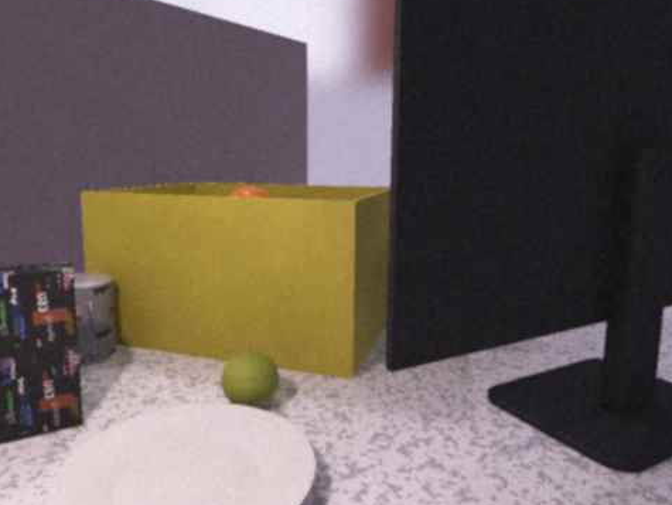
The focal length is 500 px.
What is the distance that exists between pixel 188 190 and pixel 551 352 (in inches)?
26.58

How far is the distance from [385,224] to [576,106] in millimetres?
362

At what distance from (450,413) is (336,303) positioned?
0.579 ft

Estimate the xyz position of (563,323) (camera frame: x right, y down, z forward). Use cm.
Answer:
(22.0, 6.8, 50.5)

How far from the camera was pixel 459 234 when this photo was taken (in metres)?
0.417

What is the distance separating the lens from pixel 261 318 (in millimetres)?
651

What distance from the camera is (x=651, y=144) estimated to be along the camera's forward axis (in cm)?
53.1

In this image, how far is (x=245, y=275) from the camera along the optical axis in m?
0.646

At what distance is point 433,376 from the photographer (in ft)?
2.112

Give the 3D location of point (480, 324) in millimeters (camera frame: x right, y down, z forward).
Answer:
(124, 62, 446)

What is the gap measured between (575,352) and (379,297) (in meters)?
0.282

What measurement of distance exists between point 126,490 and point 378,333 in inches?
17.42

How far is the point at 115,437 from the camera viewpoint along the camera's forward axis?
46.0cm

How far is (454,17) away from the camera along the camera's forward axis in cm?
37.8

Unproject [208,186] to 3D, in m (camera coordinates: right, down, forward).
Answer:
(-0.248, -0.129, 0.966)

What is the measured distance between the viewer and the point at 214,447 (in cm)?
47.2

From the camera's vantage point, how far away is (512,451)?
48.7cm
